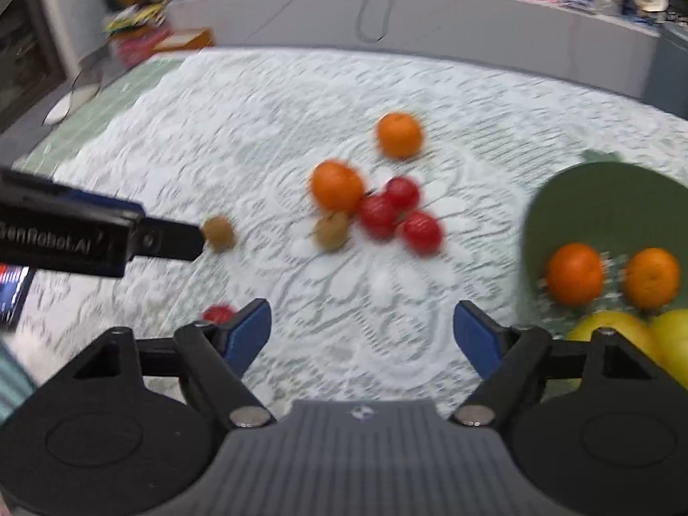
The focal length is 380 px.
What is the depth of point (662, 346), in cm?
16.3
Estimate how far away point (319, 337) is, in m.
0.237
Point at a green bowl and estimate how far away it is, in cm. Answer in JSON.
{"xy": [620, 209], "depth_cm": 23.2}
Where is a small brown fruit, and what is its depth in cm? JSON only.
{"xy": [330, 232], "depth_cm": 27.6}
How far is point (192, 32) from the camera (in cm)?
171.1
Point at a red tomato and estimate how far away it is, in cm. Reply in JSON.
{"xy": [421, 229], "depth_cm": 26.9}
